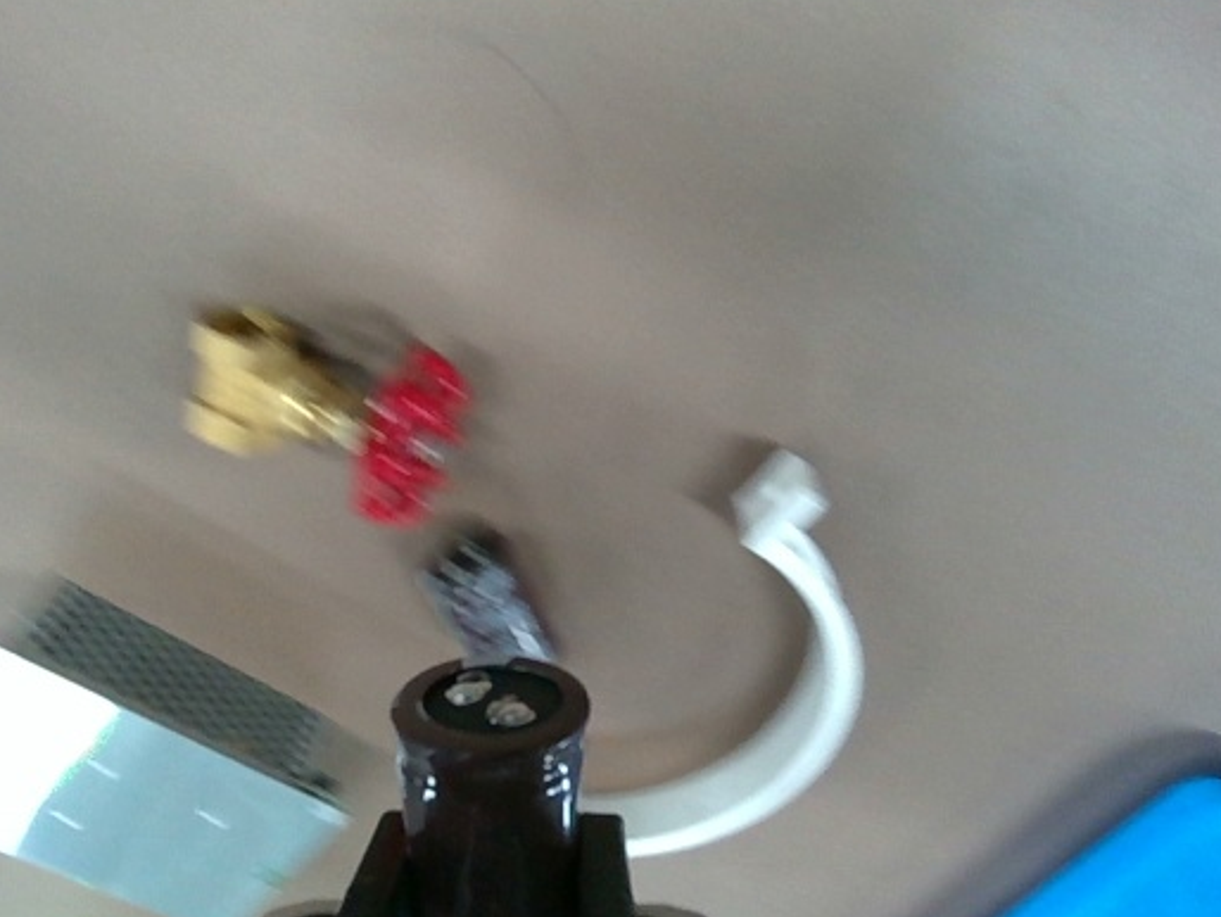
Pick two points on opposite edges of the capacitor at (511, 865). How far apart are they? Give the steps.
Actual size: about 2.4 cm
Endpoints: (415, 872), (574, 861)
Size in the image = sqrt((574 - 415)^2 + (872 - 861)^2) = 159 px
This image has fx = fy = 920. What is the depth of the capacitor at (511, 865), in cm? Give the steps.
Depth = focal length * actual size / size in the image = 920 * 2.4 / 159 = 13.9 cm
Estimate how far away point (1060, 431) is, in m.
0.288
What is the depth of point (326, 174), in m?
0.242
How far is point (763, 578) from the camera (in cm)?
31.8
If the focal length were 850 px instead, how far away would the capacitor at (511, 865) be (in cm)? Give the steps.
Depth = focal length * actual size / size in the image = 850 * 2.4 / 159 = 12.8 cm
